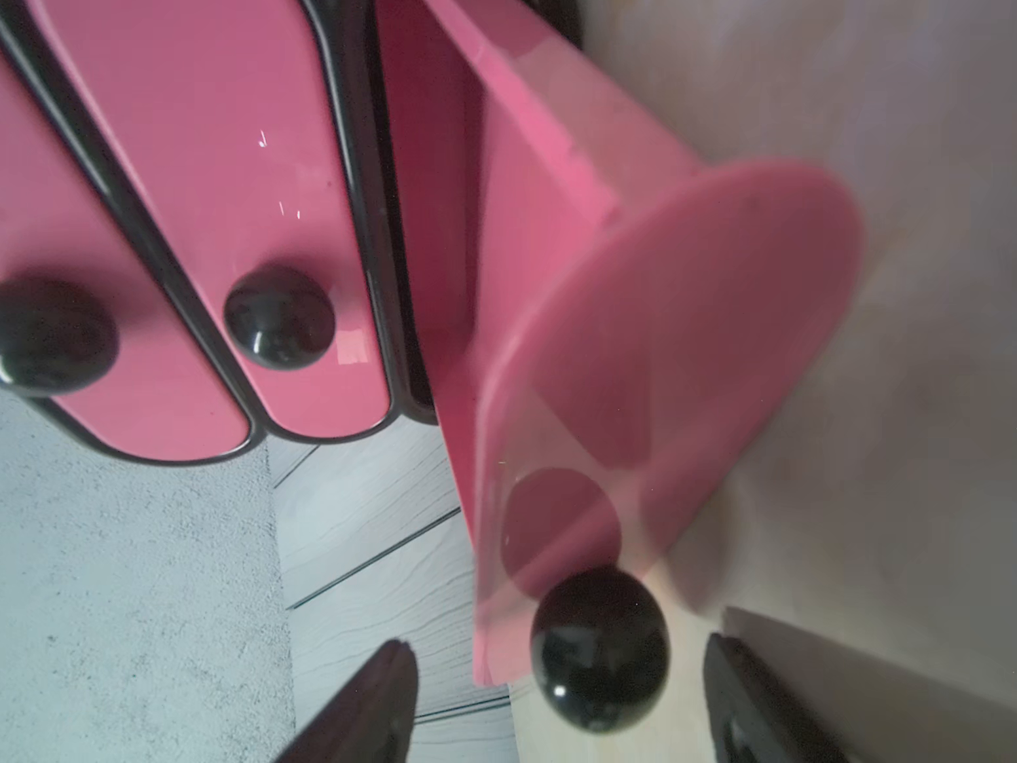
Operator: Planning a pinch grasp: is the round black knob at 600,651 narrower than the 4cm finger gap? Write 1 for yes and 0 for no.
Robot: 1
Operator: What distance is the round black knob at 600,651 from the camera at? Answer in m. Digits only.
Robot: 0.080
